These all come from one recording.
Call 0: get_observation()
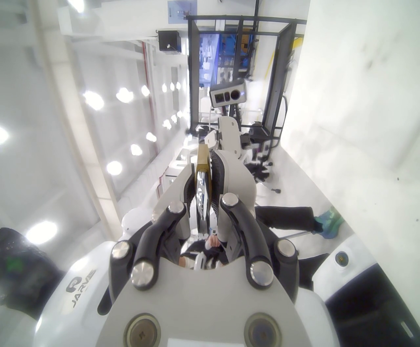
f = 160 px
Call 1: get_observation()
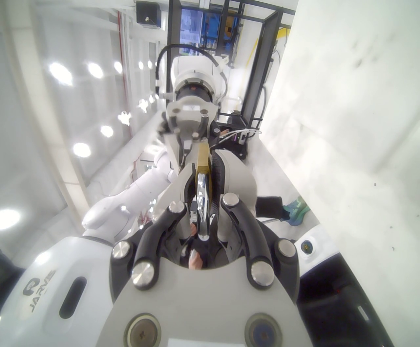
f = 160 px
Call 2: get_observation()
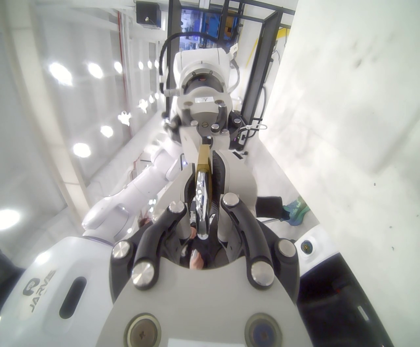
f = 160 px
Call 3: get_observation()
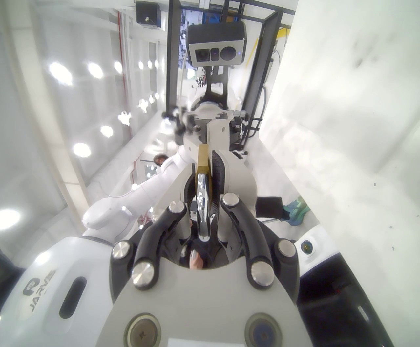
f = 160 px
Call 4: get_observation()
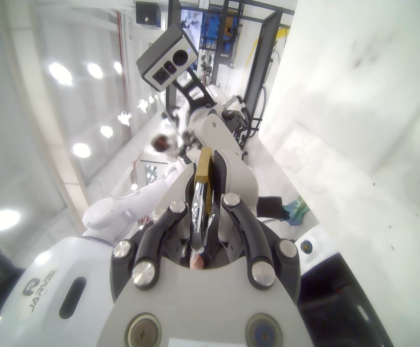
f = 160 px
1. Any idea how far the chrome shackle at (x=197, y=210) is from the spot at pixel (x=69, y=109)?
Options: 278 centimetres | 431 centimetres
431 centimetres
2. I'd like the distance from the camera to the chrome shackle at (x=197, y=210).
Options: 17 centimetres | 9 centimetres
9 centimetres
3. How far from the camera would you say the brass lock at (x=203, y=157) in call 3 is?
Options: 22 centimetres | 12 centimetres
12 centimetres
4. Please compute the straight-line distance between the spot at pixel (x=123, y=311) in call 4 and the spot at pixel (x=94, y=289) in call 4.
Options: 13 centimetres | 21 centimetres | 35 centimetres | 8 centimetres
35 centimetres
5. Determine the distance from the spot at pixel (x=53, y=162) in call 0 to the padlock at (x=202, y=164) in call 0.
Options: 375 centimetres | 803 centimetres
375 centimetres
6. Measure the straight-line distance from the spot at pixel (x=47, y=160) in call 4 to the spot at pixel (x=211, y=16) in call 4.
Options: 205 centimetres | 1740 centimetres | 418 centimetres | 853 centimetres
418 centimetres
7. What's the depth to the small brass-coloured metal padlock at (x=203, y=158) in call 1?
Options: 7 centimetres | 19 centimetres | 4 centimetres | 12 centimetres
12 centimetres
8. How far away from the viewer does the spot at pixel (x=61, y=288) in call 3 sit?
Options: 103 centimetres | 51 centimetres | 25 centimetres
25 centimetres
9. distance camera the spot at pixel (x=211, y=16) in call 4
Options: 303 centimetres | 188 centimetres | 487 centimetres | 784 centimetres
303 centimetres
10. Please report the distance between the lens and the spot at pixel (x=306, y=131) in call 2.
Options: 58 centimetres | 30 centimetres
30 centimetres
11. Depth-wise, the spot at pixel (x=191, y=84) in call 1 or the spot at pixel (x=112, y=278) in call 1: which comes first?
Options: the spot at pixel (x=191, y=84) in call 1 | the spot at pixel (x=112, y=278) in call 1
the spot at pixel (x=112, y=278) in call 1
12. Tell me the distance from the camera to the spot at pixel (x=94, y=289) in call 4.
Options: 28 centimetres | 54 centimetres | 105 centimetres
28 centimetres
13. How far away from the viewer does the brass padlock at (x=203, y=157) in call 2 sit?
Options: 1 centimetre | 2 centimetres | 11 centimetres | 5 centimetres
11 centimetres
